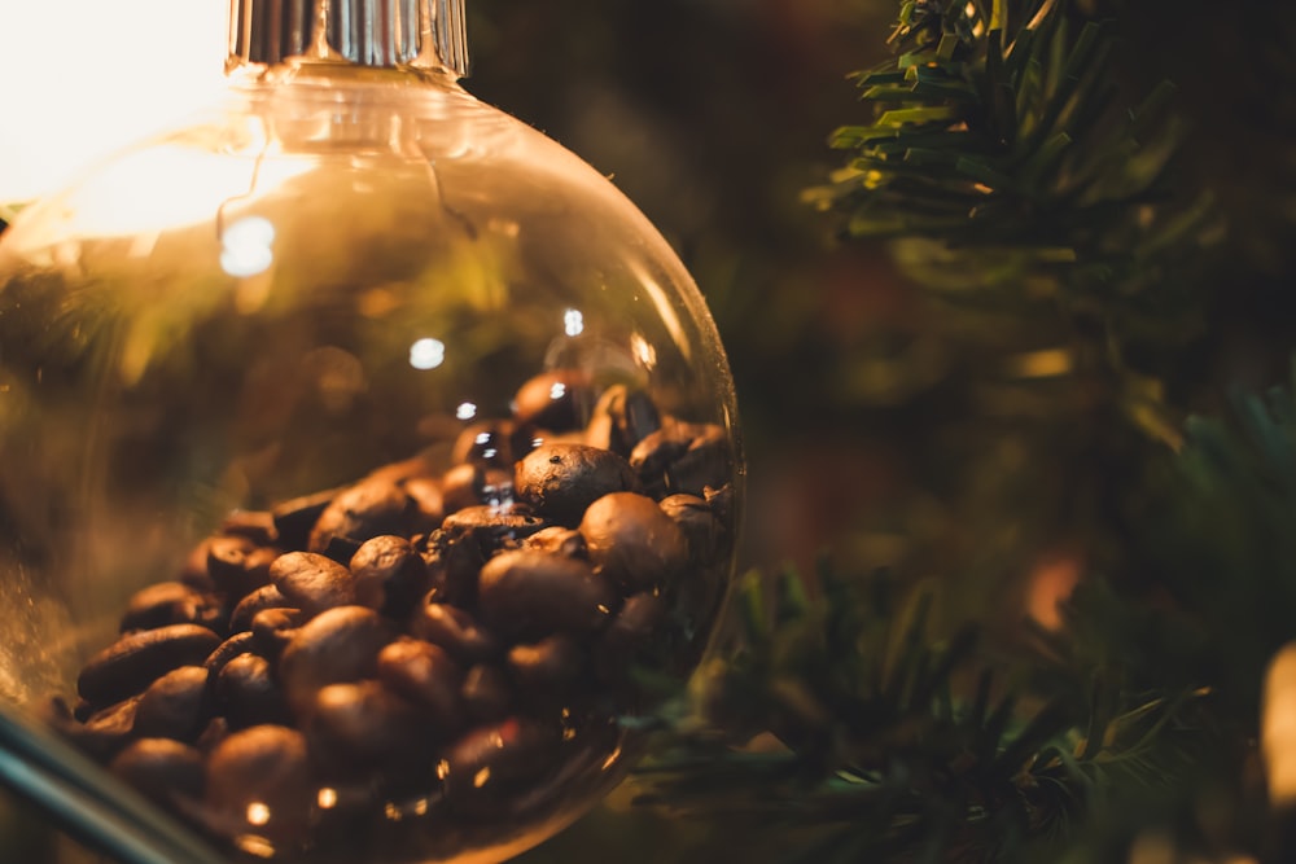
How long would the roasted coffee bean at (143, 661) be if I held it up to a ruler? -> 1.2 centimeters
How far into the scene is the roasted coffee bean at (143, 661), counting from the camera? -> 14.0 centimeters
